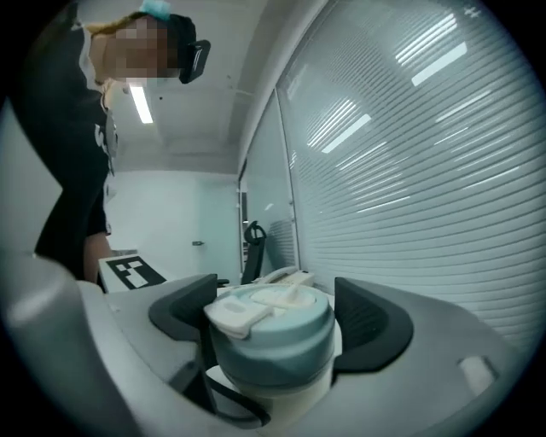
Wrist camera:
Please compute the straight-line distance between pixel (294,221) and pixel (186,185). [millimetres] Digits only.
2574
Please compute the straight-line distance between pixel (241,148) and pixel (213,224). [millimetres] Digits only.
1583
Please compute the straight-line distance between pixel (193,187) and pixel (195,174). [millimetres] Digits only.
301
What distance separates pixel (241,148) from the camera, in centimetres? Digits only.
232.2
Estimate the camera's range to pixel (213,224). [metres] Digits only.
2.338
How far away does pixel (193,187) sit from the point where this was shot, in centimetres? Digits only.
233.6
